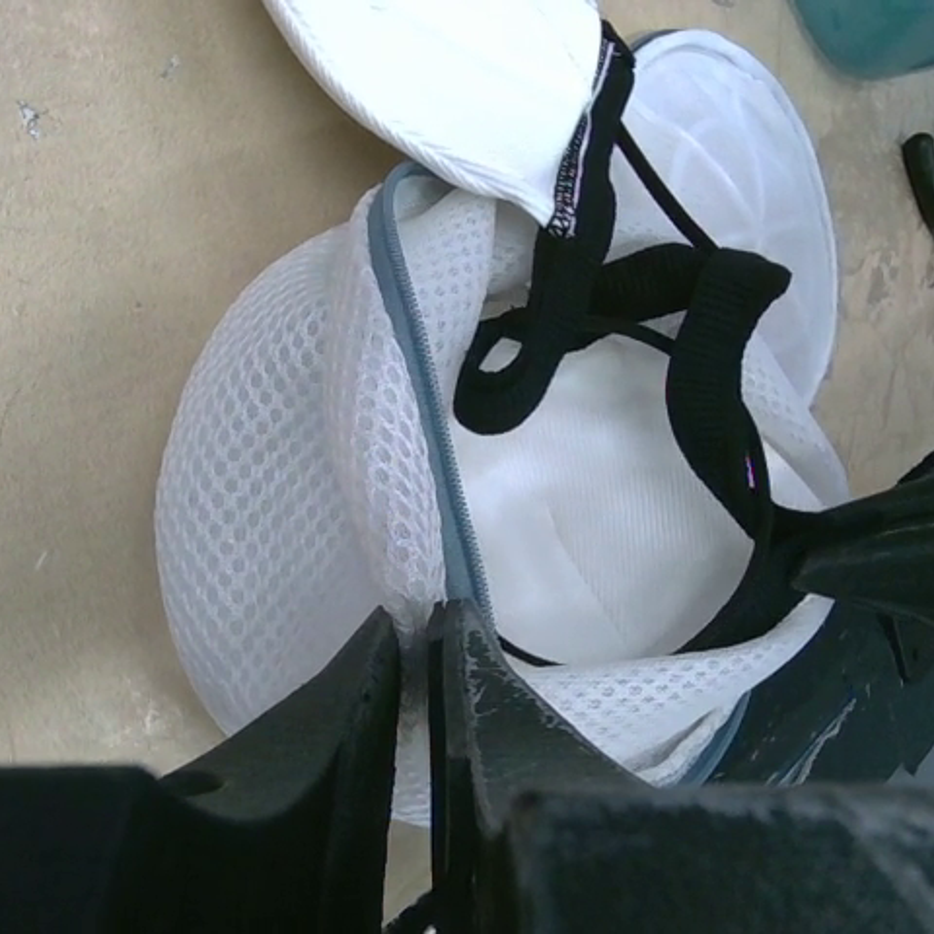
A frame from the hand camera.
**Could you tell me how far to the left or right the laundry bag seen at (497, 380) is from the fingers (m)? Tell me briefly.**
Maybe 0.013 m right.

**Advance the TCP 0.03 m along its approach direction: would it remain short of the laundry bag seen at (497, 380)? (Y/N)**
Y

